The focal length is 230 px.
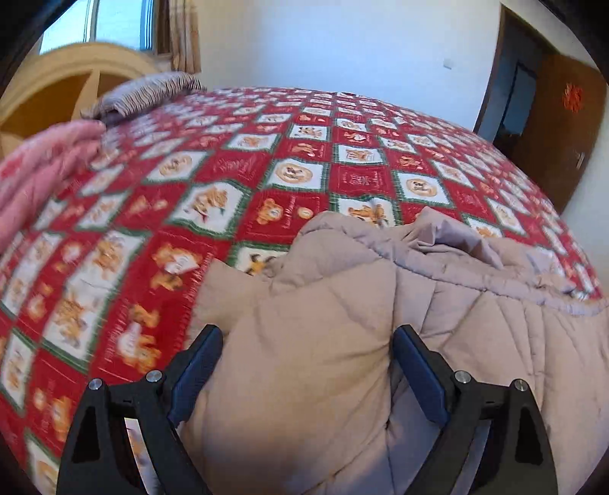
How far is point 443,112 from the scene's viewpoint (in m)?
1.460

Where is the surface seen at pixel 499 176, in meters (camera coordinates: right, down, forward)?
(0.536, -0.237, 0.451)

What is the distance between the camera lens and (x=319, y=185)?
11.37 inches

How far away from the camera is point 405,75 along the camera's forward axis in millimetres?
1298

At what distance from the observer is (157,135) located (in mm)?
412

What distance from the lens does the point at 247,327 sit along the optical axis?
0.108 m

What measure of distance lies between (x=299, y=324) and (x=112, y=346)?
148 millimetres

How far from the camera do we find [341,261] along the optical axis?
13.7 cm

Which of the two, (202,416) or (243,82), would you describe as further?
(243,82)

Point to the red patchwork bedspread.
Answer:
(236, 167)

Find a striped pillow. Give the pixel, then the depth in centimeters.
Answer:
(140,95), 57.7 centimeters

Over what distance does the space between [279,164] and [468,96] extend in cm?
216.9

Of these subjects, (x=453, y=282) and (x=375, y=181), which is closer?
(x=453, y=282)

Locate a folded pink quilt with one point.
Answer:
[34, 178]

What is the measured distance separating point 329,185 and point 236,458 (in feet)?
0.956

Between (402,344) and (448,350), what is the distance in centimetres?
3.8

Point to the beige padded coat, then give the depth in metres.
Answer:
[342, 342], 0.104 metres

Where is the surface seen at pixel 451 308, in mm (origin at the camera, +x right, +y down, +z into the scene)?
(89, 28, 122)

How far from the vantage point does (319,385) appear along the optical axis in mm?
91

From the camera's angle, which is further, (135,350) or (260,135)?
(260,135)

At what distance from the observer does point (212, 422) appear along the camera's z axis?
0.075 m
